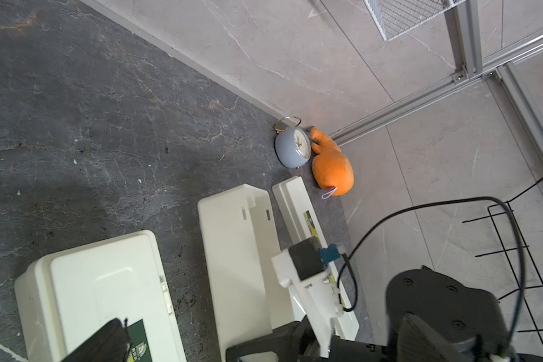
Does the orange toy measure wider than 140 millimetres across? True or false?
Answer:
false
